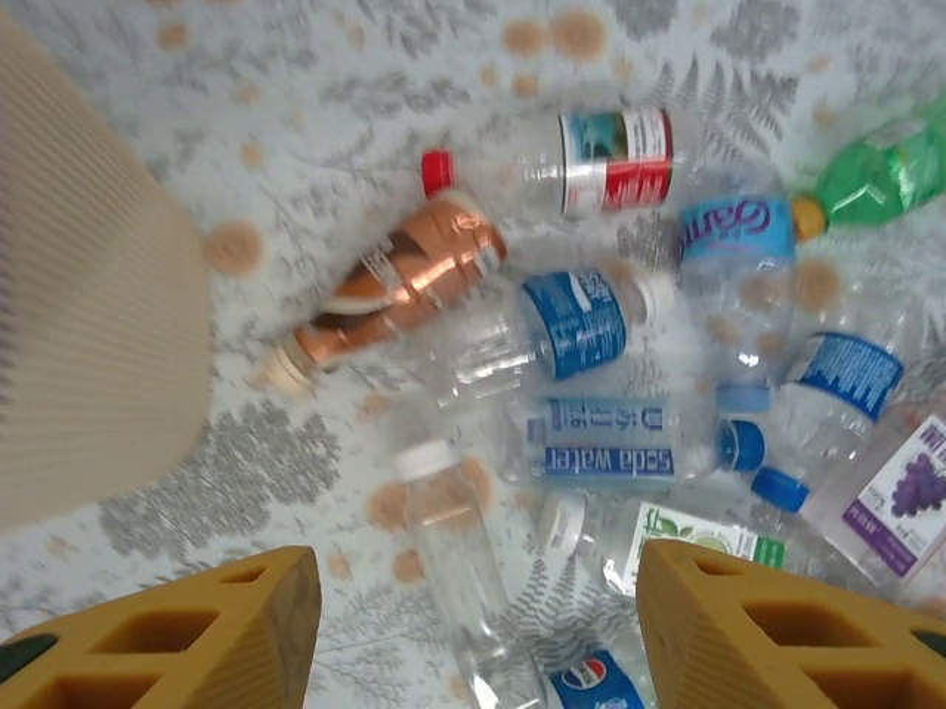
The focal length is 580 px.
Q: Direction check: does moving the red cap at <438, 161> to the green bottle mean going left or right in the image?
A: Right
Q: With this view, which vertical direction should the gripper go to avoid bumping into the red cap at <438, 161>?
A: Down
